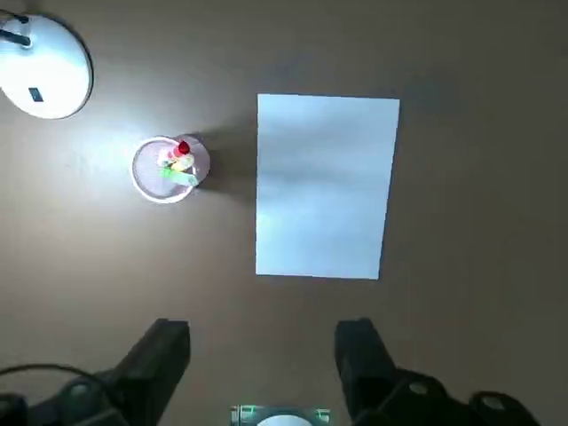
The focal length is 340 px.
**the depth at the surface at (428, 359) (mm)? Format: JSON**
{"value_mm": 647}

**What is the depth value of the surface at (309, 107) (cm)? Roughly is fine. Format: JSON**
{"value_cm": 52}

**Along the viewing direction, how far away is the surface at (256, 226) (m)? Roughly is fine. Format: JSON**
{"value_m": 0.57}

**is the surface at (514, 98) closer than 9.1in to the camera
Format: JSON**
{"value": false}

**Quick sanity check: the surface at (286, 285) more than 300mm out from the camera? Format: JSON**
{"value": true}

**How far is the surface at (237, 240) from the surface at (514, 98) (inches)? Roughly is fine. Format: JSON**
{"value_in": 19}

